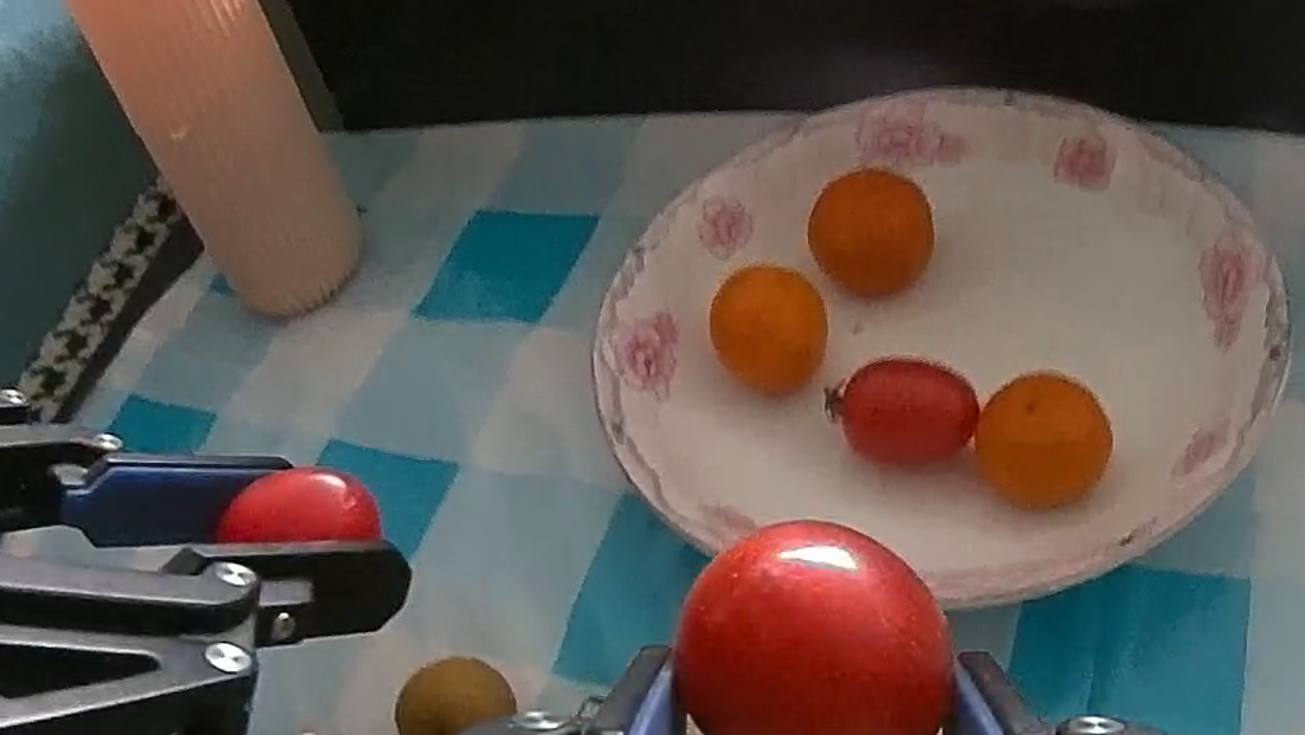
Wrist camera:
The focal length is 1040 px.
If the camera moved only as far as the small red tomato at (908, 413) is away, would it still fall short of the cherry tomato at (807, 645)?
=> no
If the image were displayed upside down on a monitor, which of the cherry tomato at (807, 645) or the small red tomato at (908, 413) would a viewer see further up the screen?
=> the cherry tomato
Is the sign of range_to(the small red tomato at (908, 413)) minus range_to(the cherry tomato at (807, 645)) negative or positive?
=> positive
